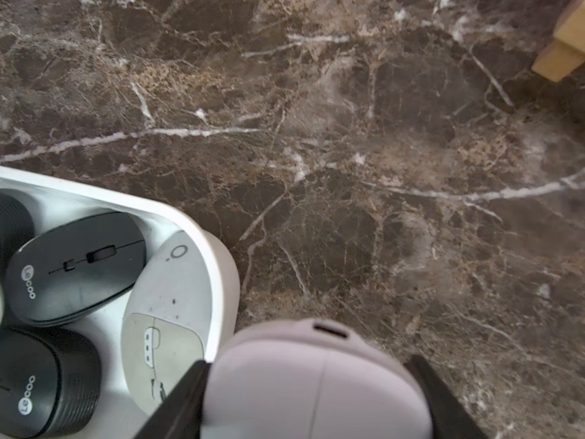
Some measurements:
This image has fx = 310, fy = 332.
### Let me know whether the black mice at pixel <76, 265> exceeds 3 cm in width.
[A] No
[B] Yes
[B] Yes

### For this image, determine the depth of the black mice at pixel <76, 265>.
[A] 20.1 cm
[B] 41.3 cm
[A] 20.1 cm

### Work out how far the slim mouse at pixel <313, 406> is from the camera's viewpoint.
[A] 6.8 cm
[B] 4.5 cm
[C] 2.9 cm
[A] 6.8 cm

